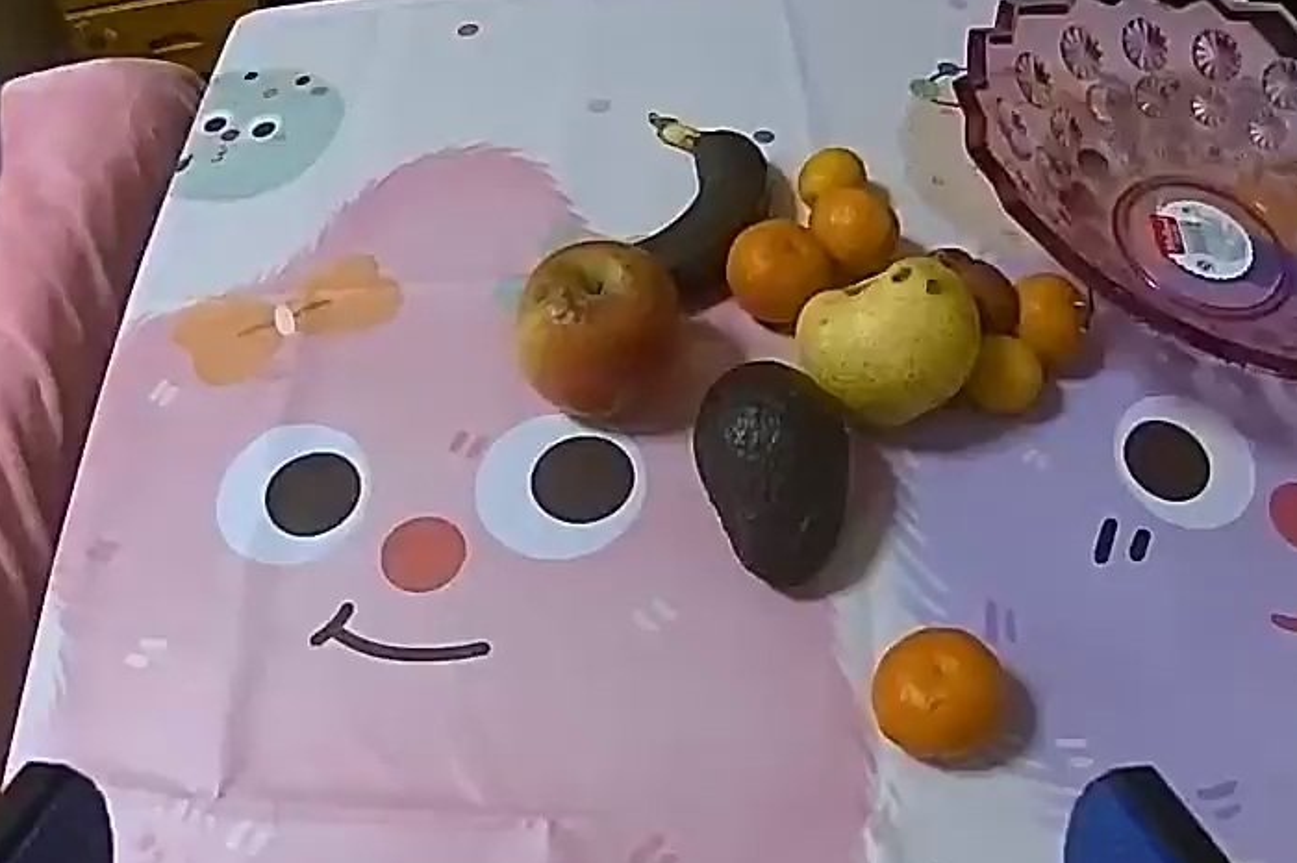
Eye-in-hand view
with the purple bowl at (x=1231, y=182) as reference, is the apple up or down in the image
Down

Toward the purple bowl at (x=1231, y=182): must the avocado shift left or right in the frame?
Right

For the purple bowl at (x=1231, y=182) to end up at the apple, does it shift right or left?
Left

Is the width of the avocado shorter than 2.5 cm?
No

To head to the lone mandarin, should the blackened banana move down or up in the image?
Down

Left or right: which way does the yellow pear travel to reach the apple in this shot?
Left

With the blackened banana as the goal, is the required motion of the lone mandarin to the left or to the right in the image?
Left

